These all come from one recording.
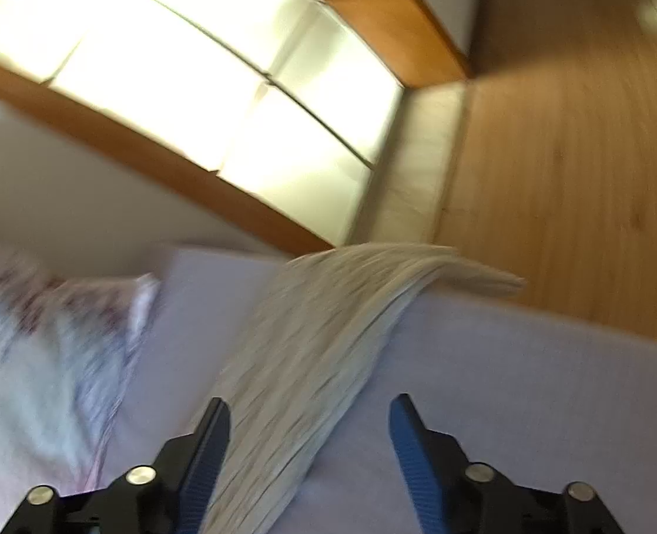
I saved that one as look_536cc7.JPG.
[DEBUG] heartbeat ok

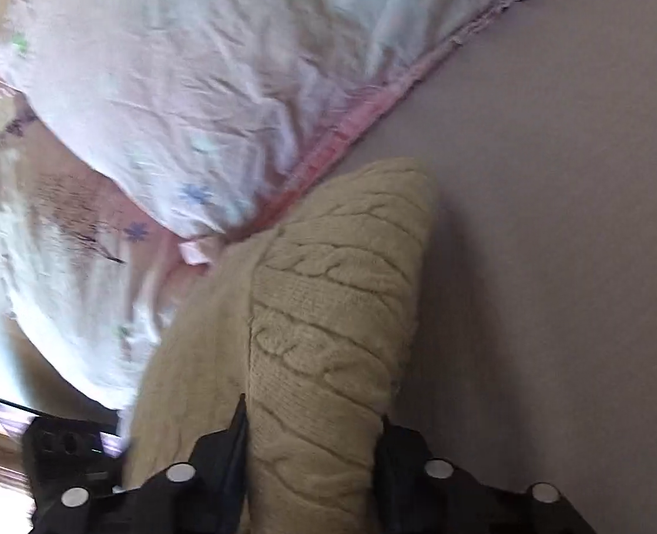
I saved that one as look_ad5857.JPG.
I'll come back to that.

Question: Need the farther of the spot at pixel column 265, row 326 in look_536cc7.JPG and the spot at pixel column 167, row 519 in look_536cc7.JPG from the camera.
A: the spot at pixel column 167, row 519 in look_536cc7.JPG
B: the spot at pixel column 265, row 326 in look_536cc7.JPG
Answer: B

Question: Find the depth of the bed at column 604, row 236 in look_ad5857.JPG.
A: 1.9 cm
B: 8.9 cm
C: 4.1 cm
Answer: B

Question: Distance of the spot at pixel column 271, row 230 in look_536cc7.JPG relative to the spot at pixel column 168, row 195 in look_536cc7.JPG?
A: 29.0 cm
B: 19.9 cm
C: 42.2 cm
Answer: B

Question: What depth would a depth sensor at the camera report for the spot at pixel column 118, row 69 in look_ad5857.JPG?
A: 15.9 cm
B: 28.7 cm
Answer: A

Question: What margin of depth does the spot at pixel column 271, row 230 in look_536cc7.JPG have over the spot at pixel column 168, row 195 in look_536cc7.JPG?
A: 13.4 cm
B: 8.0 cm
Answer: A

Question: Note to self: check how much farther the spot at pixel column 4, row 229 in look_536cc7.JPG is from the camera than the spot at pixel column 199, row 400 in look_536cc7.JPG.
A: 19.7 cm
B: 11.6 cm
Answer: B

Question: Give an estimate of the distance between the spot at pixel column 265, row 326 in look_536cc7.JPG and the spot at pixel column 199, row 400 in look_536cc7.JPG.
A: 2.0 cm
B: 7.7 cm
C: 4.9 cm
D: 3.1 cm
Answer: B

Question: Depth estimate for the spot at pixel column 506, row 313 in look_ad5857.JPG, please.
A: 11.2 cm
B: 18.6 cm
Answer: A

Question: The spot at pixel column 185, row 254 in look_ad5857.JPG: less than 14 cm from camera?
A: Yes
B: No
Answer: B

